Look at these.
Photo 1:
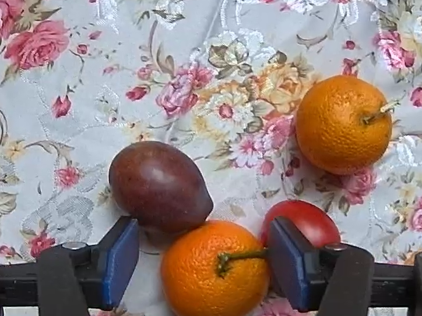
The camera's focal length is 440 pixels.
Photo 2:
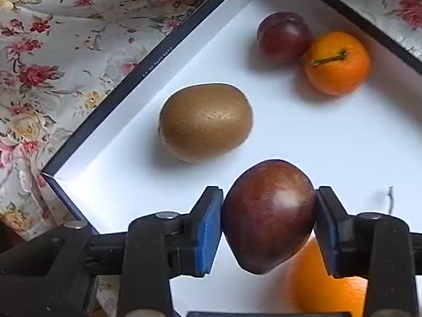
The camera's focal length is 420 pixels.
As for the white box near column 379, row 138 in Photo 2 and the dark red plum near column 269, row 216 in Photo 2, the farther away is the white box.
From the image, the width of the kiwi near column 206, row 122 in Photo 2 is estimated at 6 cm.
